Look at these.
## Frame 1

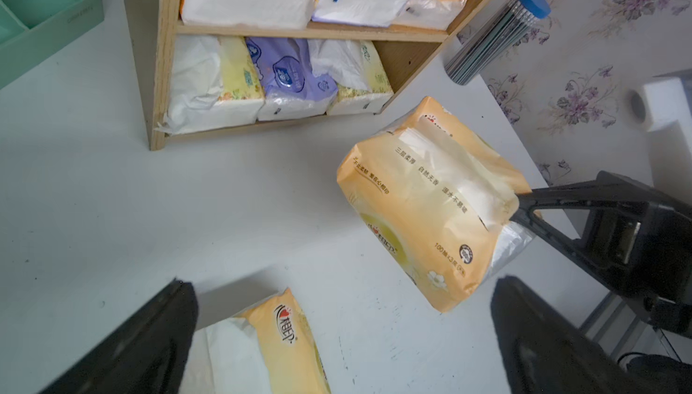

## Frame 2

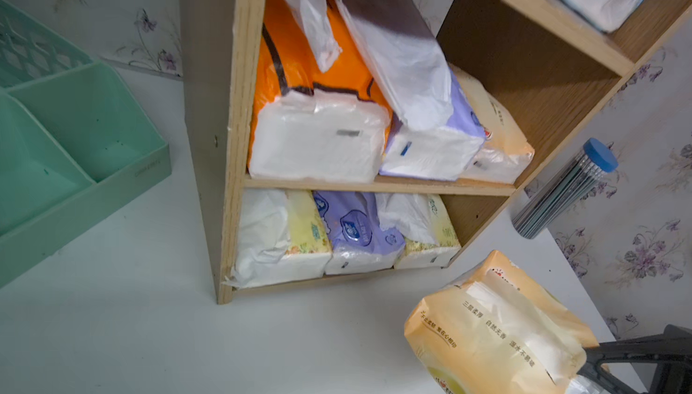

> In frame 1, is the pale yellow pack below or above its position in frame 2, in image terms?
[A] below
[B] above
[B]
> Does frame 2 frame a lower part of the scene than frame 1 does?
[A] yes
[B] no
[B]
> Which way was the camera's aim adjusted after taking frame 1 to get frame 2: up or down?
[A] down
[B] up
[B]
